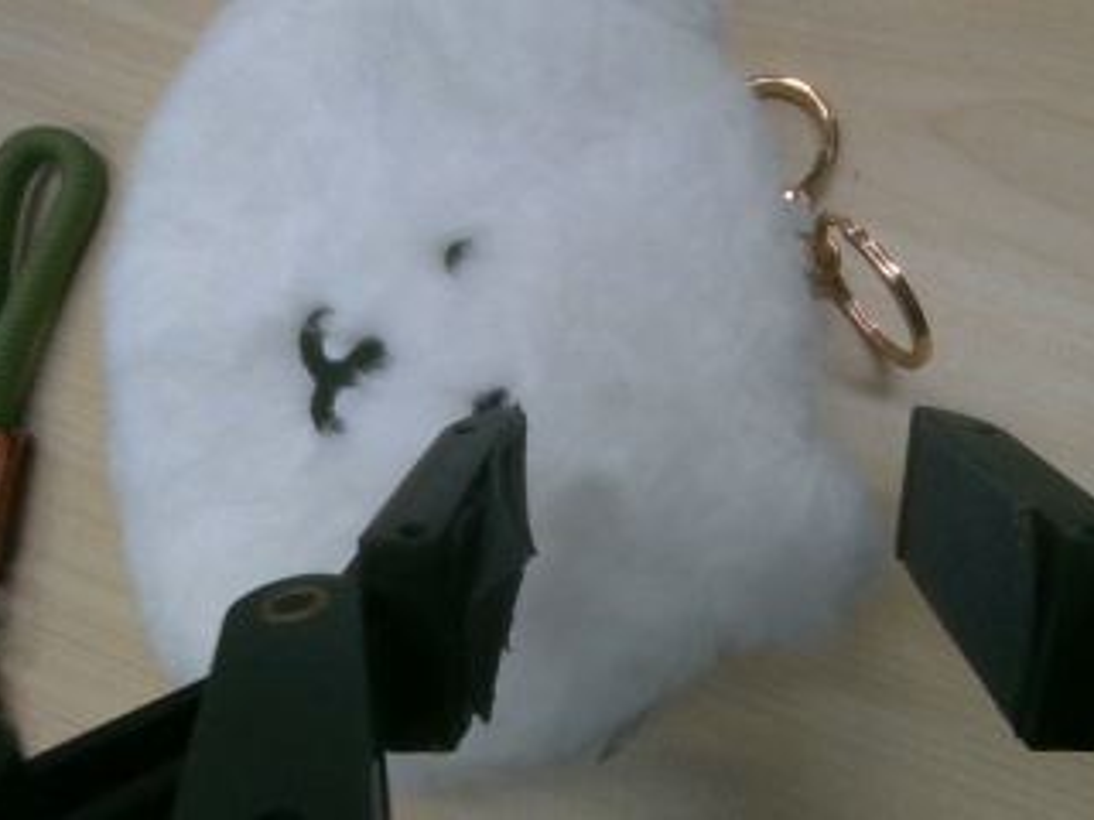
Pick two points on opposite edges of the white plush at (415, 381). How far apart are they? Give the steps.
Real size: about 13.5 cm
Edges: (112, 428), (811, 321)
Size in pixels = sqrt((811 - 112)^2 + (428 - 321)^2) = 707 px
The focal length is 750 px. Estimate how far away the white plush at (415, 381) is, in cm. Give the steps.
Distance from the camera = focal length * real size / size in pixels = 750 * 13.5 / 707 = 14.3 cm
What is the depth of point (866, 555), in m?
0.130
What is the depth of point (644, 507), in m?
0.127
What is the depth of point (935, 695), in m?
0.130
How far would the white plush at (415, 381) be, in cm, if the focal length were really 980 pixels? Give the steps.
Distance from the camera = focal length * real size / size in pixels = 980 * 13.5 / 707 = 18.7 cm
